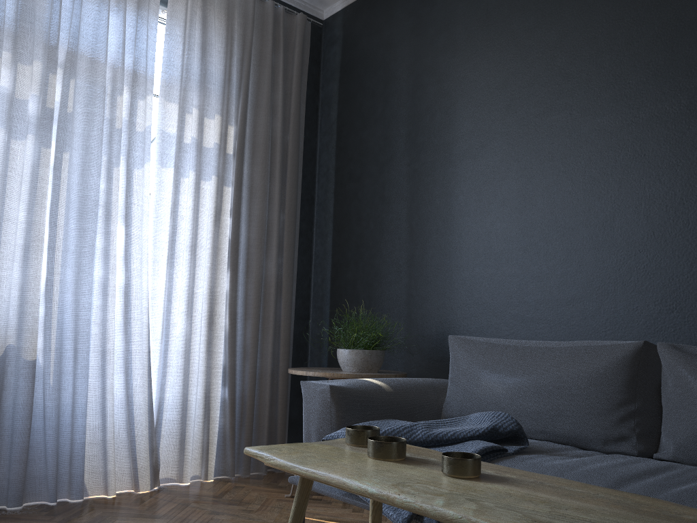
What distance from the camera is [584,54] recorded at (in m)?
2.63

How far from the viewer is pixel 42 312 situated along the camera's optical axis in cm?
272

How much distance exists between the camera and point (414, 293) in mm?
3250

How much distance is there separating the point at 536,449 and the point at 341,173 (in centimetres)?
230

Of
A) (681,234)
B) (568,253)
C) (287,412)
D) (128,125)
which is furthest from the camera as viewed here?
(287,412)

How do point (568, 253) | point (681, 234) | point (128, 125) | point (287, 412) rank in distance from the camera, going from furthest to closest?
point (287, 412) > point (128, 125) > point (568, 253) > point (681, 234)

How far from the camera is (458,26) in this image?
3205 millimetres

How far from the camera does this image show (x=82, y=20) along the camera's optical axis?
2924 mm

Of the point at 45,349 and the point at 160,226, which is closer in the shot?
the point at 45,349

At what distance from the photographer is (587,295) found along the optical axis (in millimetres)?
2504

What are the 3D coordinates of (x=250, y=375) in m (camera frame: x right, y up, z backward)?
(-0.54, -0.58, -3.36)

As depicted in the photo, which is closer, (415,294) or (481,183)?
(481,183)

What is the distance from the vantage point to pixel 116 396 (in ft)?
9.52

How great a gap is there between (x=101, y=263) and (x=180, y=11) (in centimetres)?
145

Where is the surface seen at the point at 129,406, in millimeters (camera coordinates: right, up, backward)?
(-1042, -643, -2875)

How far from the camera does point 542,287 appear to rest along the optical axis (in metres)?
2.67

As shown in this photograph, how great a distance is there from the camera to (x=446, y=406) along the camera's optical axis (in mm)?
2549

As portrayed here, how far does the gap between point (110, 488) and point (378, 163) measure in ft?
7.29

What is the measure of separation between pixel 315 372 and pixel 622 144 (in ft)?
5.36

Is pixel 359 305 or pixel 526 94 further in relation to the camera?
pixel 359 305

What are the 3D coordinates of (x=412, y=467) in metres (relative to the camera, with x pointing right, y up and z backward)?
(0.11, -0.33, -1.02)

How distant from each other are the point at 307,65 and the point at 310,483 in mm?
3228

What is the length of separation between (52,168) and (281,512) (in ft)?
6.16
